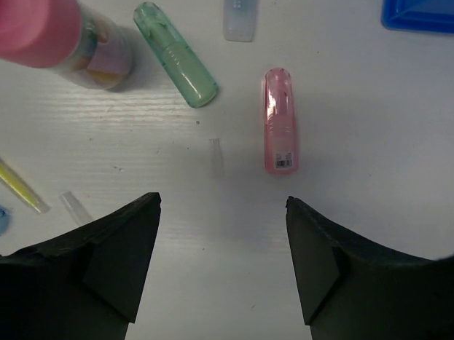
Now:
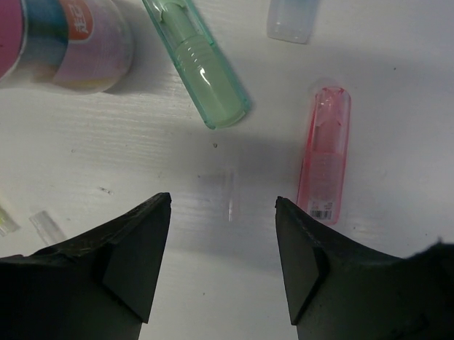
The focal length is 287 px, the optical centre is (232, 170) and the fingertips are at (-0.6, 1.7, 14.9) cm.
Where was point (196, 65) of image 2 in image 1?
[176, 63]
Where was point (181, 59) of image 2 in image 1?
[166, 59]
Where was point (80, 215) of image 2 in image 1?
[98, 192]
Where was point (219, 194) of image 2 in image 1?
[205, 162]
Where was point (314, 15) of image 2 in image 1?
[254, 21]
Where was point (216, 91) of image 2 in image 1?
[193, 80]
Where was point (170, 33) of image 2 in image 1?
[157, 43]
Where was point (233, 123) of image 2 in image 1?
[209, 101]
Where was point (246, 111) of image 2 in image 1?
[217, 91]
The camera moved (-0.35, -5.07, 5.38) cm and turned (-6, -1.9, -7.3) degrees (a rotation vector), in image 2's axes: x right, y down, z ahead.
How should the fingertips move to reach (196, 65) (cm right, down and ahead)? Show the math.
Same point in image 1: (176, 63)
Lens distortion: small
Without the rotation = (176, 63) rotated by (6, 1.9, 7.3) degrees = (200, 22)
Disparity in y = 22 - 65 = -43 px
Pixels from centre = 22 - 170 = -148 px
Depth = (focal length * move down - pixels from centre * move ahead) / disparity = (287 * (-5.07) - (-148) * 5.38) / (-43) = (-1455.09 - (-796.24)) / (-43) = -658.85 / (-43) = 15.3 cm
Right of the camera = (x - centre x) * depth / focal length = (196 - 232) * 15.3 / 287 = -1.9 cm
Down from the camera = (y - centre y) * depth / focal length = (65 - 170) * 15.3 / 287 = -5.6 cm
Offset = (right, down, depth) - fingertips = (-1.9, -5.6, 15.3) - (-0.6, 1.7, 14.9) = (-1.3, -7.3, 0.4) cm
Would closing now pinch that exact spot? no
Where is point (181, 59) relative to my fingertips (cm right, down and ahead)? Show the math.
Same point in image 1: (166, 59)
Lens distortion: small
Without the rotation = (166, 59) rotated by (6, 1.9, 7.3) degrees = (190, 16)
Disparity in y = 16 - 59 = -43 px
Pixels from centre = 16 - 170 = -154 px
Depth = (focal length * move down - pixels from centre * move ahead) / disparity = (287 * (-5.07) - (-154) * 5.38) / (-43) = (-1455.09 - (-828.52)) / (-43) = -626.57 / (-43) = 14.6 cm
Right of the camera = (x - centre x) * depth / focal length = (181 - 232) * 14.6 / 287 = -2.6 cm
Down from the camera = (y - centre y) * depth / focal length = (59 - 170) * 14.6 / 287 = -5.6 cm
Offset = (right, down, depth) - fingertips = (-2.6, -5.6, 14.6) - (-0.6, 1.7, 14.9) = (-2.0, -7.3, -0.3) cm
Would closing now pinch that exact spot? no
